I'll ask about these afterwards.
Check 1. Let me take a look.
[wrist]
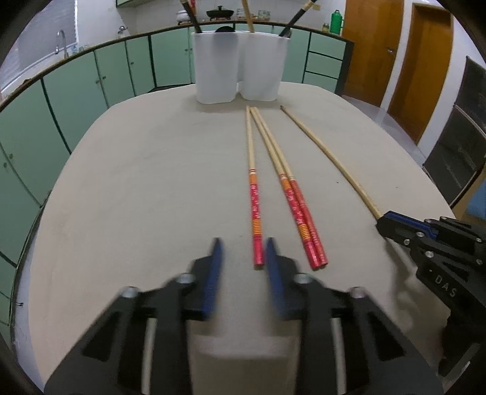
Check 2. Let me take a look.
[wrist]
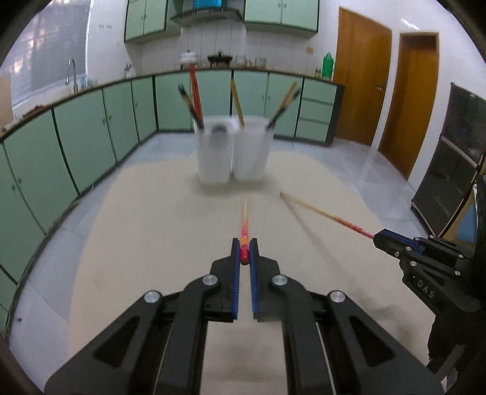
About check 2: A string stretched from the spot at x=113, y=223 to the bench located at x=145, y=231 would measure 7.7 cm.
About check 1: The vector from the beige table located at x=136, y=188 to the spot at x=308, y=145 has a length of 19.2 cm.
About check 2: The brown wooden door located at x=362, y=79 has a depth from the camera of 180.7 cm.
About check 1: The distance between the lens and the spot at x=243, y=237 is 13.1 cm.
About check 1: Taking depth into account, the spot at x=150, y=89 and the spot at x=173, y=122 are 208.0 cm apart.
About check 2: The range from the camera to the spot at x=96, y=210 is 97.4 cm.
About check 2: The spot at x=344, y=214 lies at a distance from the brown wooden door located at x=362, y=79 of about 266.5 cm.
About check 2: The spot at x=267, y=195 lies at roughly 36.6 cm from the camera.
